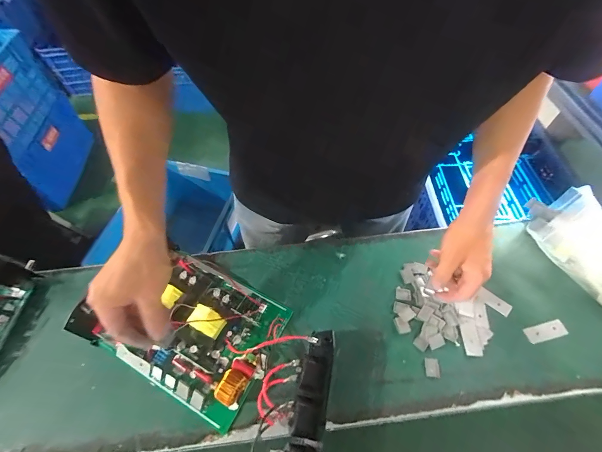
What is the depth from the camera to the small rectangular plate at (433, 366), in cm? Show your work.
Edges: (432, 358), (432, 377)
Actual size parallel to the image plane ≈ 2.9 cm
Apparent size = 377 − 358 = 19 px
Focal length ≈ 290 px
Depth = focal length × actual size ÷ apparent size = 290 × 2.9 ÷ 19 = 44.3 cm
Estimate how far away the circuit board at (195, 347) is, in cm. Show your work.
Edges: (82, 299), (246, 399)
Actual size parallel to the image plane ≈ 29.2 cm
Apparent size = √((246 − 82)² + (399 − 299)²) = 192 px
Depth = focal length × actual size ÷ apparent size = 290 × 29.2 ÷ 192 = 44.1 cm
